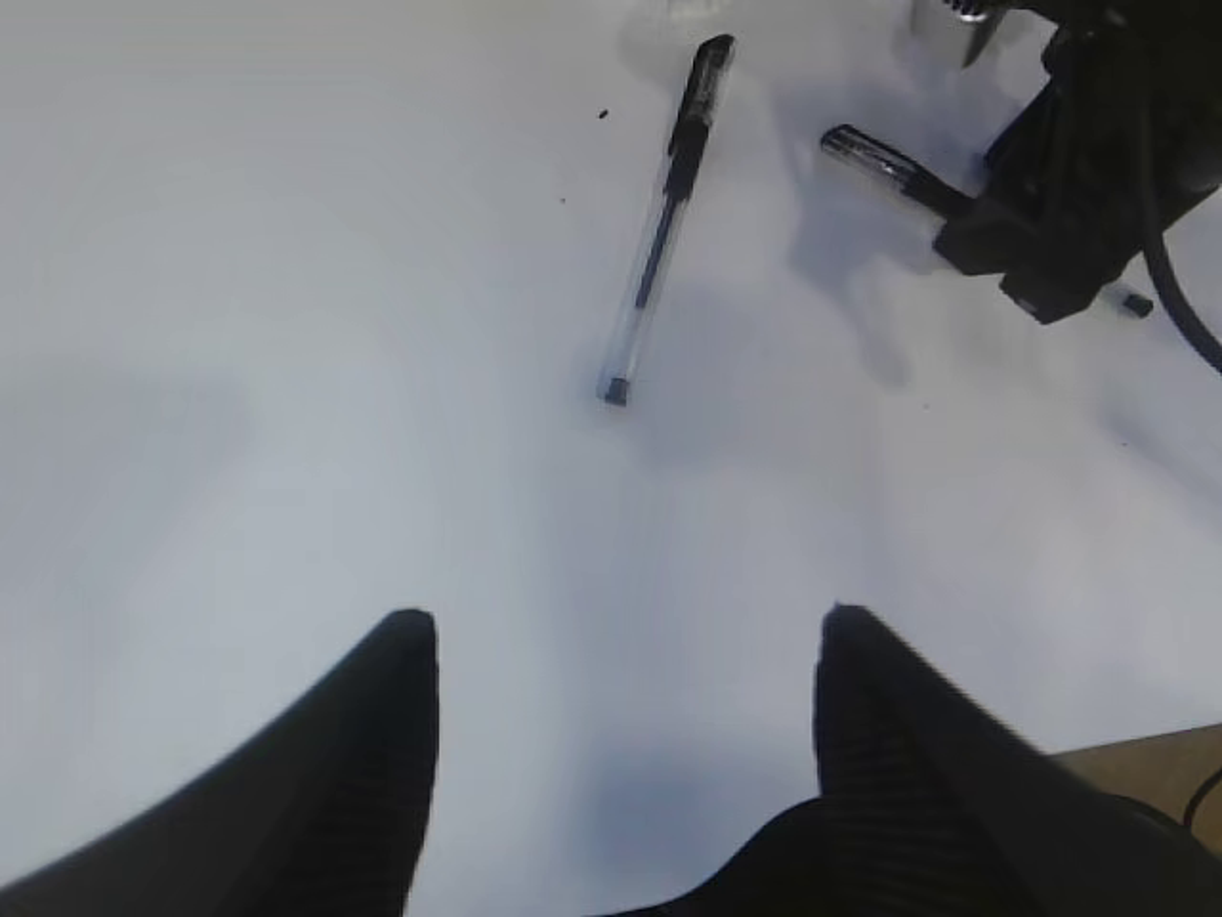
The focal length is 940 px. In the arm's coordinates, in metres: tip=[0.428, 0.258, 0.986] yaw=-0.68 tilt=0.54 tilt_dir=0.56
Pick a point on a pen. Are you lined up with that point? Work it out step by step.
Pen: pixel (690, 138)
Where the gripper would land: (503, 601)
Offset right in the image ≈ 0.065 m
Offset up in the image ≈ 0.173 m
Image right, in the arm's axes = (cos(yaw), sin(yaw)) = (cos(-0.68), sin(-0.68)) = (0.778, -0.629)
Image up, in the arm's axes = (-sin(yaw), cos(yaw)) = (0.629, 0.778)
Move = offset right * image right + offset up * image up = 0.065 * (0.778, -0.629) + 0.173 * (0.629, 0.778) = (0.159, 0.094) m
Target = tip + move = (0.428, 0.258) + (0.159, 0.094) = (0.587, 0.352) m
Length of the move = sqrt(0.159^2 + 0.094^2) = 0.185 m
Lined up (within 0.02 m)? 0.185 >= 0.02, so no
